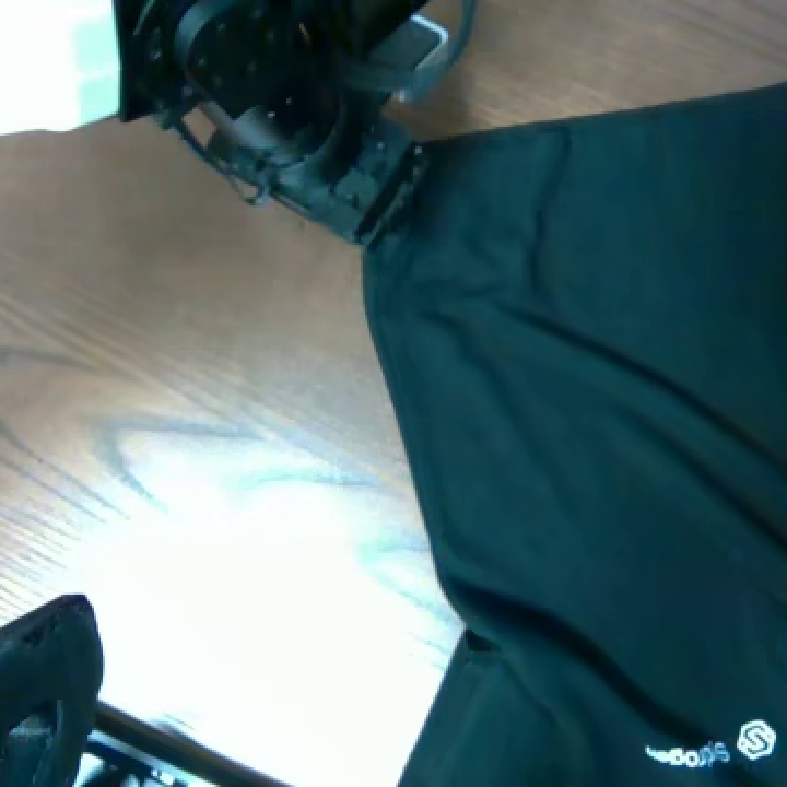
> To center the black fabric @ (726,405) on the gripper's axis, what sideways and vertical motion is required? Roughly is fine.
19 cm right; 13 cm down
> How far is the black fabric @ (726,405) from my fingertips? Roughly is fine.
42 cm
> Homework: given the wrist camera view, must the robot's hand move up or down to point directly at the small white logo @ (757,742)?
Down
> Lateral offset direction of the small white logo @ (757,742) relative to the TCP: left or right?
Right
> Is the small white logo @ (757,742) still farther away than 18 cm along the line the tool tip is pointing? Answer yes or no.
Yes
